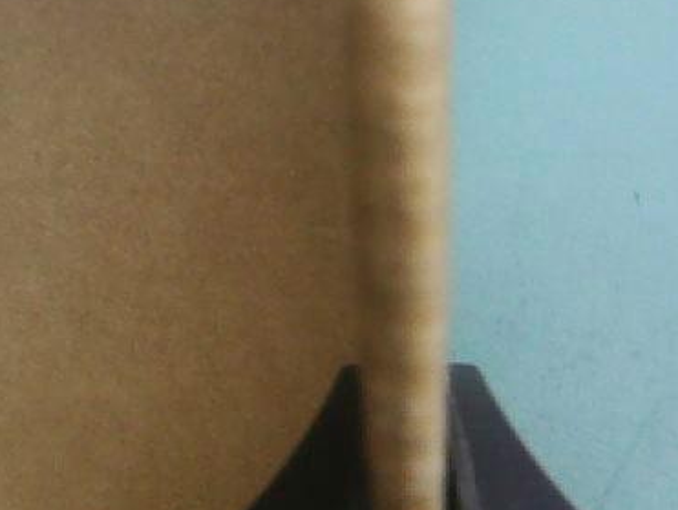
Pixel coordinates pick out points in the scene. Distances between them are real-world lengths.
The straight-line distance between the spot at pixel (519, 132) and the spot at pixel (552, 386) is 117 millimetres.
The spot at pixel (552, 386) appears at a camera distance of 378 millimetres.
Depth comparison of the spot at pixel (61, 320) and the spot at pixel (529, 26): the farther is the spot at pixel (529, 26).
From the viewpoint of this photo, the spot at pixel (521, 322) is 387 millimetres away.
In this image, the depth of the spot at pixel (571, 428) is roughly 372 millimetres.
